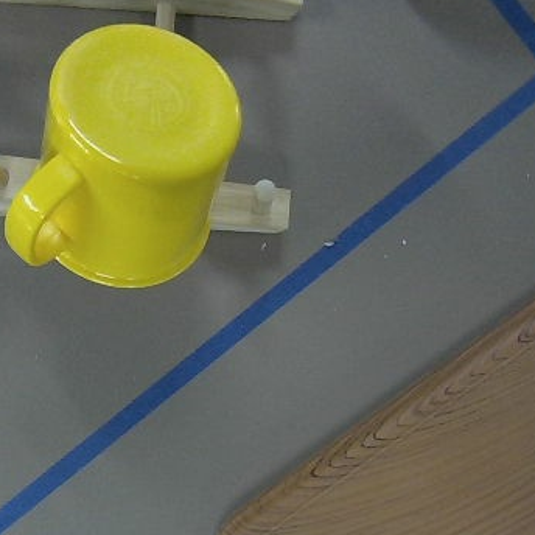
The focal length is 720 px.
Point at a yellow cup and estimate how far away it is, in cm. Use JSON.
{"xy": [142, 126], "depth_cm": 23.7}
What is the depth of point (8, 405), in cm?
35.1
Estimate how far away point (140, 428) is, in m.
0.35
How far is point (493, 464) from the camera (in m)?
0.34
